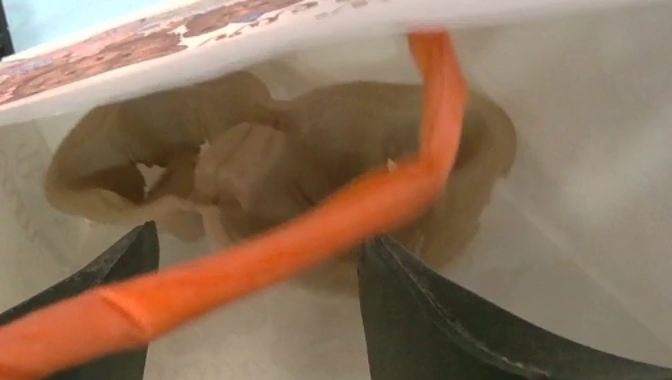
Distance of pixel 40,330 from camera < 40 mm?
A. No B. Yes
A
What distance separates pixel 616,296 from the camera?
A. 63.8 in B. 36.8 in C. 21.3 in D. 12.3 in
D
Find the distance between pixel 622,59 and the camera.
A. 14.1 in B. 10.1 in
A
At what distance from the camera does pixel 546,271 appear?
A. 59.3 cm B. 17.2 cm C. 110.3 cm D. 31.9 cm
D
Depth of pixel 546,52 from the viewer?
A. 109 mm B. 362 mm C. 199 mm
B
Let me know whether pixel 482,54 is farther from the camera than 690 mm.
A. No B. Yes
A
